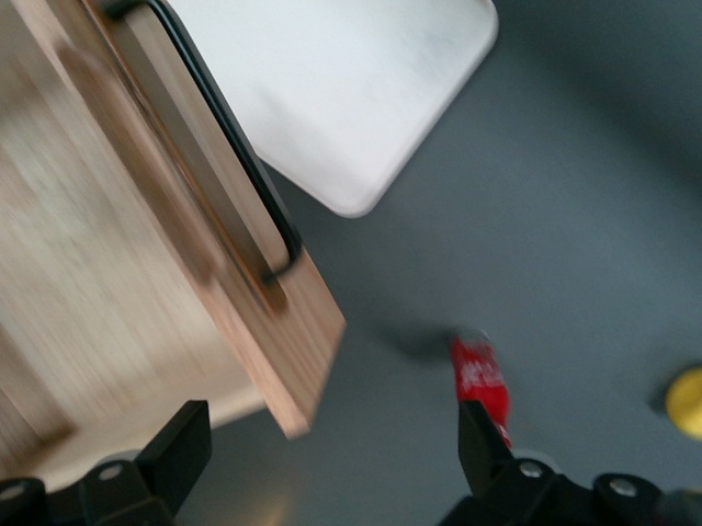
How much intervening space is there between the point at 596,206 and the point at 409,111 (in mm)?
234

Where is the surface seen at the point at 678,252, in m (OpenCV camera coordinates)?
(0.365, -0.012, 0.474)

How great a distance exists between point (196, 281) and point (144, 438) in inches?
6.15

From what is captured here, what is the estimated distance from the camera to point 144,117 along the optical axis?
0.194 meters

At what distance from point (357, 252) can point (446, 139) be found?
168mm

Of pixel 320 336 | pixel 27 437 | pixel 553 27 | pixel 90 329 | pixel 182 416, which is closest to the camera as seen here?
pixel 182 416

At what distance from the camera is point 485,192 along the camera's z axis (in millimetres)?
480

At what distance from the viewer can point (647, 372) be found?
20.57 inches

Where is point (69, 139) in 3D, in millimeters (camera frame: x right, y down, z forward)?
(-198, -86, 289)

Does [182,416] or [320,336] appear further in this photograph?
[320,336]

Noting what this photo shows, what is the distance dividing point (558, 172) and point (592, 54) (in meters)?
0.120

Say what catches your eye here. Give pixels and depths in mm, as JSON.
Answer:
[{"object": "handle", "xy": [242, 153], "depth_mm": 207}]

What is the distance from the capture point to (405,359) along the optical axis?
55.9 cm

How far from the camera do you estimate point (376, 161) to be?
48.2cm

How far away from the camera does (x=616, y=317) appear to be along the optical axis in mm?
506

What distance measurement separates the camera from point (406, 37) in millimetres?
439

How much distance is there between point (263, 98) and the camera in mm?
475

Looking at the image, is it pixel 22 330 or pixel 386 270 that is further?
pixel 386 270
